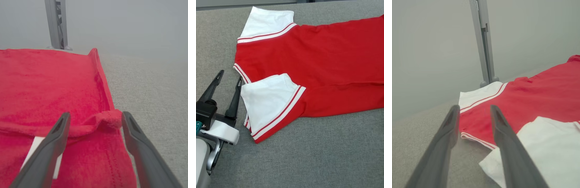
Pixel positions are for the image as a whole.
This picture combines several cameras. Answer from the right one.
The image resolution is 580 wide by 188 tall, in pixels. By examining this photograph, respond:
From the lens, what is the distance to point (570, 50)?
0.828 meters

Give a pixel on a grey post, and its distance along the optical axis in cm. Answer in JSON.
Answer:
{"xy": [484, 41], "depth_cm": 60.3}

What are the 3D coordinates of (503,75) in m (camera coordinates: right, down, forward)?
(0.094, -0.100, 0.713)

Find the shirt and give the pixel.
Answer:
[558, 86]

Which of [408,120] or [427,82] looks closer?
[408,120]

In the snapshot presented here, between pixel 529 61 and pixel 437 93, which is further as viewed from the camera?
pixel 529 61

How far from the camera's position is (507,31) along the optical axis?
619 millimetres

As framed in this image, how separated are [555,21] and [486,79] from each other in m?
0.473

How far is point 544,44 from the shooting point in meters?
0.734

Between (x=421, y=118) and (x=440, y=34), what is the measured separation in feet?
1.198

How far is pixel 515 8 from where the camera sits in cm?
58.5

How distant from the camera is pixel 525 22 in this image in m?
0.632

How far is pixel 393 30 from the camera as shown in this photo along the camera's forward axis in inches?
17.06

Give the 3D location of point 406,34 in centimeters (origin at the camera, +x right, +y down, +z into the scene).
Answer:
(-29.3, -22.0, 45.6)

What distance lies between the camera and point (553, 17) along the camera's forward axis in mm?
681

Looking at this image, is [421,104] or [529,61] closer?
[421,104]

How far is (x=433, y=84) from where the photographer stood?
0.572 metres

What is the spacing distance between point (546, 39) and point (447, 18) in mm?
528

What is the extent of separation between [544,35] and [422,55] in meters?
0.620
